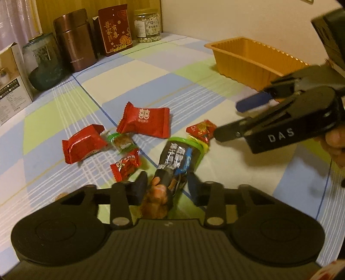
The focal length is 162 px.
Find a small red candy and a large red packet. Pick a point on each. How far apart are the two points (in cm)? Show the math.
Small red candy: pixel (201, 130), depth ≈ 19.6 cm
Large red packet: pixel (144, 123), depth ≈ 20.4 cm
Gap across the image ≈ 7.2 cm
Depth gap = 20.4 - 19.6 = 0.8 cm
Distance = √(gap across the image² + depth gap²) = √(7.2² + 0.8²) = 7.2 cm
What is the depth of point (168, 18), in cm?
57.3
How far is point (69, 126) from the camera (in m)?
0.25
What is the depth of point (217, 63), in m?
0.31
